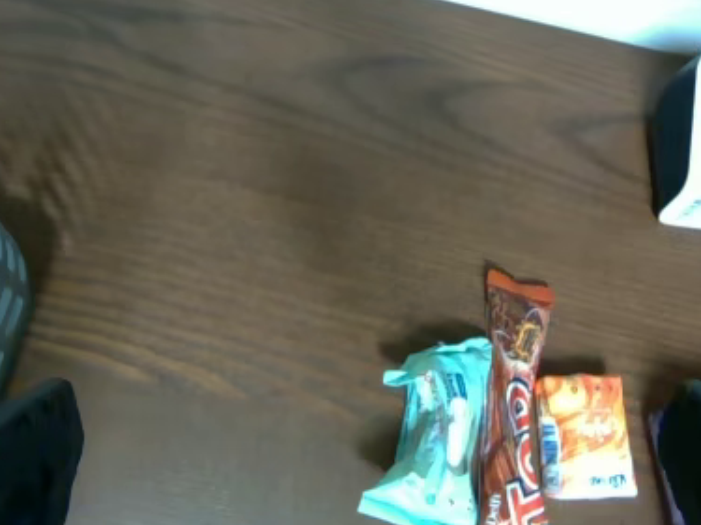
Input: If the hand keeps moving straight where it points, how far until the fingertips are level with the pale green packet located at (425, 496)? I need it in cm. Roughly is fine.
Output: It's 17 centimeters.
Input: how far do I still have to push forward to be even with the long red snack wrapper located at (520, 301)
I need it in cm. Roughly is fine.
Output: Roughly 29 centimeters.
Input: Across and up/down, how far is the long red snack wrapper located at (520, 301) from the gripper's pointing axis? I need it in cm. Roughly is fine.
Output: Move the gripper 11 centimeters to the right and 18 centimeters down.
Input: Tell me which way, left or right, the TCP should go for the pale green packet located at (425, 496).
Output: Right!
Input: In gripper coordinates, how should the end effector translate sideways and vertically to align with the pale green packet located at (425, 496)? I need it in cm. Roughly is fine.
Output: To line the gripper up with the pale green packet located at (425, 496) in its own frame, it should move 3 centimeters to the right and 24 centimeters down.
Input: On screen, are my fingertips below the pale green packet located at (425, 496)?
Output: No.
